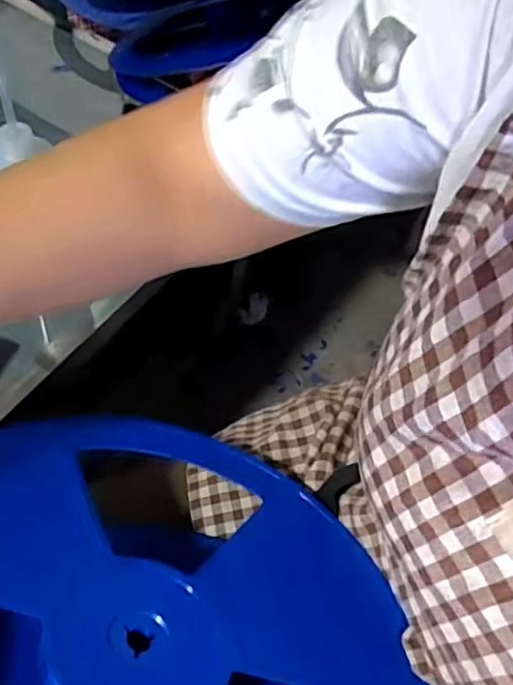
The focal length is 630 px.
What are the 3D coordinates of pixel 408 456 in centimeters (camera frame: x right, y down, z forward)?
(6.1, 4.9, 27.1)

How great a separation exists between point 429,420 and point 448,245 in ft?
0.248

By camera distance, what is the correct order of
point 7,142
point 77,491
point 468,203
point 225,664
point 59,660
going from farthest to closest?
point 7,142, point 77,491, point 225,664, point 59,660, point 468,203

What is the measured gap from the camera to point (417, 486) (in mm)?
264

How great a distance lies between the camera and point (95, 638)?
295mm

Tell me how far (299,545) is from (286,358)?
31.72 inches

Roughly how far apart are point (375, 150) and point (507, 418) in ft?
0.363

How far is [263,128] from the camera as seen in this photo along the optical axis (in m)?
0.271

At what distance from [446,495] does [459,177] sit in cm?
11.7

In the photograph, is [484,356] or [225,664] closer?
[484,356]

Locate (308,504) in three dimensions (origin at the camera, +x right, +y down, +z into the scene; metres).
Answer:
(0.031, 0.107, 0.411)

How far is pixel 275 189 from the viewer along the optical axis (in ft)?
0.927

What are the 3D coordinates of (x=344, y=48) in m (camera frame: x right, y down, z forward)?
(0.028, -0.103, 0.249)

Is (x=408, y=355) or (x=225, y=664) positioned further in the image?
(x=225, y=664)

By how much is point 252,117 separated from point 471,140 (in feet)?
0.283

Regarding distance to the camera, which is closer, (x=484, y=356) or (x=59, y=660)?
(x=484, y=356)

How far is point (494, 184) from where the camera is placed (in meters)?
0.242

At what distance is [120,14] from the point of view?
81.4 cm

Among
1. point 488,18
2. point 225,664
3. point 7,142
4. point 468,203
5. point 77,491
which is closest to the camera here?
point 488,18

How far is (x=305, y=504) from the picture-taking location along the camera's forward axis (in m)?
0.411

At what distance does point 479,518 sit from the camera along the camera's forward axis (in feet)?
0.795

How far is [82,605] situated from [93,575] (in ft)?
0.065

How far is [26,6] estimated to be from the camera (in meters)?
0.947
